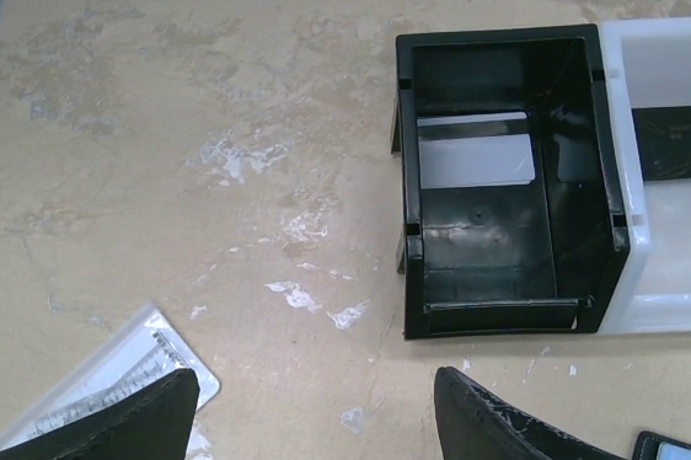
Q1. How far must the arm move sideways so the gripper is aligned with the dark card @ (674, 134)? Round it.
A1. Roughly 25 centimeters to the right for the dark card @ (674, 134).

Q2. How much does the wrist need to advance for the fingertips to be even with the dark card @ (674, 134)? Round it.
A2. The dark card @ (674, 134) is 23 centimeters ahead.

